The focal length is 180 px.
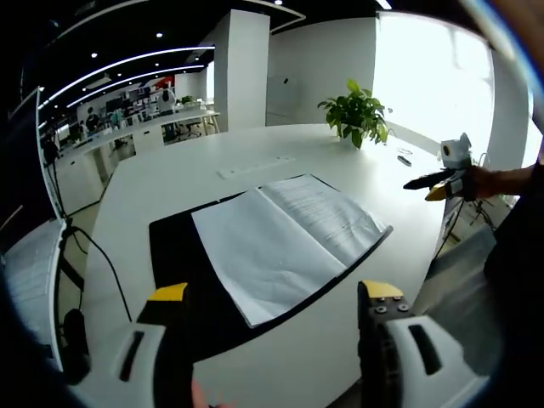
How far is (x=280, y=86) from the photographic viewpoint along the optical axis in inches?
115.58

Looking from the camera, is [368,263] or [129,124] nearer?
[368,263]

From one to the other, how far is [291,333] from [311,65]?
11.100 ft

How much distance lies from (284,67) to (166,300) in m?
3.803

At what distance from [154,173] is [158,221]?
12.45 inches

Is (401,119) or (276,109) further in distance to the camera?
(276,109)

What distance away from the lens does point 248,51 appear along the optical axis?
205.2 centimetres

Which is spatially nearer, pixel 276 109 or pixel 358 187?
pixel 358 187

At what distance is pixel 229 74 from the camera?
2.145 meters

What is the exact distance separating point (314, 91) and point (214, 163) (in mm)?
2732

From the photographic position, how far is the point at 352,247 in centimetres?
31.0

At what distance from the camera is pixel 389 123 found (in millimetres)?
1817

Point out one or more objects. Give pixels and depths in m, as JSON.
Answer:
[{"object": "potted plant", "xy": [357, 116], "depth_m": 0.745}, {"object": "folder", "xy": [280, 237], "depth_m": 0.336}]

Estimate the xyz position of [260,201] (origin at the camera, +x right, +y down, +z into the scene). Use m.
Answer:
(-0.032, -0.005, 0.422)

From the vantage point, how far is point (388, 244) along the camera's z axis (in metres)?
0.327

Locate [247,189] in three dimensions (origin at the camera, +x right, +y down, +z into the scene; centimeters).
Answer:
(-7.2, -4.1, 48.6)

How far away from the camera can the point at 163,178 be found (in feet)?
1.752

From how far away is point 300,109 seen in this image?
2908 mm
